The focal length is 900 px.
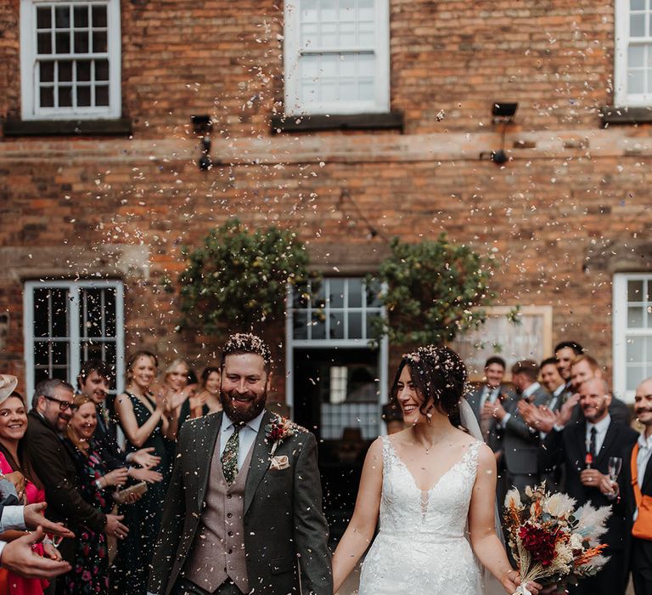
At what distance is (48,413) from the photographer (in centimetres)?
536

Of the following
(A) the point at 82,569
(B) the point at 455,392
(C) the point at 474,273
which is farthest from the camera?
(C) the point at 474,273

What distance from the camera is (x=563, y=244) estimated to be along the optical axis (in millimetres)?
9398

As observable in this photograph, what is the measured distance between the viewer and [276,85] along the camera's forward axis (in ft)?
31.4

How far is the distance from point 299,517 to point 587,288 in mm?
6381

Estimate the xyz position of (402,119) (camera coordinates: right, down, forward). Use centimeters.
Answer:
(81, -187, 949)

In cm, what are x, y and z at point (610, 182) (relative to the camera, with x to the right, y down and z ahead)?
(297, -120, 941)

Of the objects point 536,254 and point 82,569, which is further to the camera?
point 536,254

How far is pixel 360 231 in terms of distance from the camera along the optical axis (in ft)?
31.3

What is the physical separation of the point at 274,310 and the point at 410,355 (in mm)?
5142

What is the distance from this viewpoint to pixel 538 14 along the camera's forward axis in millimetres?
9453

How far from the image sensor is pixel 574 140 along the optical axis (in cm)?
943

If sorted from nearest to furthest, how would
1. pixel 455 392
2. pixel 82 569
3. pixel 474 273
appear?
pixel 455 392 → pixel 82 569 → pixel 474 273

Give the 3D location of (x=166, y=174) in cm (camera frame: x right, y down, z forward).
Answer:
(-170, -131, 962)

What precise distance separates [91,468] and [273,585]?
8.01 ft

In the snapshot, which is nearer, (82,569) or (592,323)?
(82,569)

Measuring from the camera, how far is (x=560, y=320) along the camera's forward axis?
936 cm

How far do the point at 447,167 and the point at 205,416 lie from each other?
6174 mm

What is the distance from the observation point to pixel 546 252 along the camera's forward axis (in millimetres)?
9398

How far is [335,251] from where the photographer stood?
9.52 metres

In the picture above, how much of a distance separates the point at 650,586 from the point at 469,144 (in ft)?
17.6

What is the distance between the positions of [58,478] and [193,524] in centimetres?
178

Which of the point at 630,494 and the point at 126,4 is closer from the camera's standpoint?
the point at 630,494
